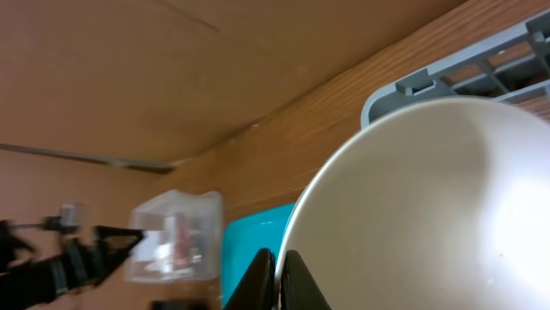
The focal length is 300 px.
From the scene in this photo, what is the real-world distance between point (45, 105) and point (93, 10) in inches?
10.76

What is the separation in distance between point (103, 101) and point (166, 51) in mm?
188

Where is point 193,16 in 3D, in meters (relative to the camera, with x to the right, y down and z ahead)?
(-0.090, -0.153, 0.334)

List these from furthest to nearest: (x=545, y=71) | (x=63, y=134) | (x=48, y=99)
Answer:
(x=63, y=134) > (x=48, y=99) > (x=545, y=71)

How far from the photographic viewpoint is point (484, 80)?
251 millimetres

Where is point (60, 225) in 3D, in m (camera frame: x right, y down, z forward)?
(-0.335, 0.110, 0.470)

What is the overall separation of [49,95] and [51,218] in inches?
7.72

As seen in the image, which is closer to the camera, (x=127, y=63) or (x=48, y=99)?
(x=127, y=63)

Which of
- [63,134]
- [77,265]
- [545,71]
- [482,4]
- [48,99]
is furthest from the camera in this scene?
[63,134]

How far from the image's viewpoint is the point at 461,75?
9.69 inches

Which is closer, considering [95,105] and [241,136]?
[95,105]

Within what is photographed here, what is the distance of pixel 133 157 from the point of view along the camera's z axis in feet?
2.723

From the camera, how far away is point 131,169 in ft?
3.459

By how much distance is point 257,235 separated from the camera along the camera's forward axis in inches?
21.51

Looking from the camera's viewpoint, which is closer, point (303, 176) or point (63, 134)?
point (303, 176)

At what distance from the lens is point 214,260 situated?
65.5cm

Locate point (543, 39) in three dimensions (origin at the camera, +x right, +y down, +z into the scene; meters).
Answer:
(0.181, -0.078, 0.201)

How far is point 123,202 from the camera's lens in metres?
1.026

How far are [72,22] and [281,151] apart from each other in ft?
1.132

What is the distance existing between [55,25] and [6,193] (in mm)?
766

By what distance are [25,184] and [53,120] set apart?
1.523ft

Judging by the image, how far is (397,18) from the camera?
13.92 inches

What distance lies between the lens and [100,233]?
0.455m
